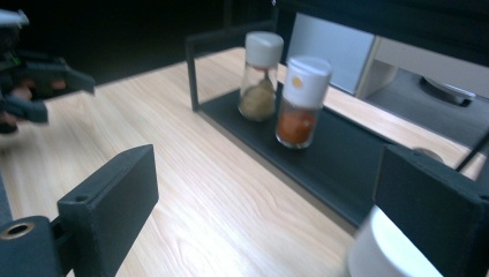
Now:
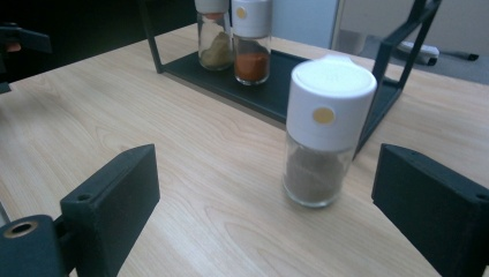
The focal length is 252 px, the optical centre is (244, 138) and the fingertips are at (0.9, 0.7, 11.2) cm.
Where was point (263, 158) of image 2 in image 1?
[303, 253]
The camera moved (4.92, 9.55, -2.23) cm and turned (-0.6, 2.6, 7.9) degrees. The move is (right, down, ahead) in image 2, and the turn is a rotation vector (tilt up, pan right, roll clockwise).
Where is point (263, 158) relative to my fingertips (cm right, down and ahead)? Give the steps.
Same point in image 1: (303, 253)
Lens distortion: small
Corrected for the turn = (303, 253) rotated by (0.6, -2.6, -7.9) degrees = (306, 240)
Parallax in y = 240 - 158 = 82 px
Pixels from centre = 240 - 138 = 102 px
Depth = (focal length * move down - pixels from centre * move ahead) / parallax = (252 * 9.55 - 102 * (-2.23)) / 82 = (2406.6 - (-227.46)) / 82 = 2634.06 / 82 = 32.1 cm
Right of the camera = (x - centre x) * depth / focal length = (263 - 244) * 32.1 / 252 = 2.4 cm
Down from the camera = (y - centre y) * depth / focal length = (158 - 138) * 32.1 / 252 = 2.5 cm
From the fingertips = (right, down, depth) - fingertips = (2.4, 2.5, 32.1) - (0.9, 0.7, 11.2) = (1.5, 1.8, 20.9) cm
Between the fingers? no
